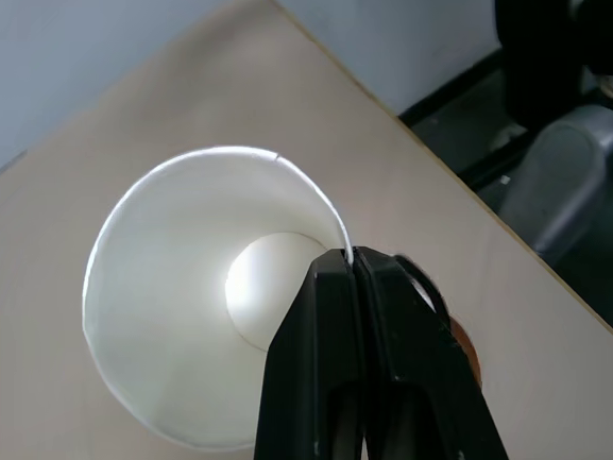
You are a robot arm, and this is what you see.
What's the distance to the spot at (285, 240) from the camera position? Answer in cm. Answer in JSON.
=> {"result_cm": 15.8}
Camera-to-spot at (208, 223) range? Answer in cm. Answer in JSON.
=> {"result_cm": 13.1}
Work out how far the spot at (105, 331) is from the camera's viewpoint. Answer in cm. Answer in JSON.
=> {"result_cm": 9.9}
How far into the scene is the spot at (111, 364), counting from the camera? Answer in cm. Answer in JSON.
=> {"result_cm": 9.8}
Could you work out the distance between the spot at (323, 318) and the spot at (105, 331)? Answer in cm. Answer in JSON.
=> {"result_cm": 6.2}
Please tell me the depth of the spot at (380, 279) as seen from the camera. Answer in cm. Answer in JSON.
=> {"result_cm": 7.3}
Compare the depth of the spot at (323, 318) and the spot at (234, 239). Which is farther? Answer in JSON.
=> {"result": "spot at (234, 239)"}
